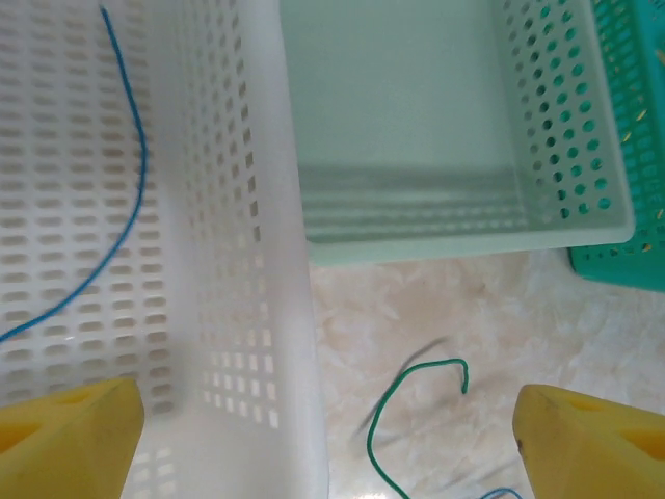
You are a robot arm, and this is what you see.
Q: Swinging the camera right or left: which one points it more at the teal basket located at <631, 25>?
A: right
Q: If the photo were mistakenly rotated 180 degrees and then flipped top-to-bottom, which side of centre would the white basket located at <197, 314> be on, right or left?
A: right
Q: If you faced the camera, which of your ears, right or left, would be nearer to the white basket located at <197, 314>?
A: right
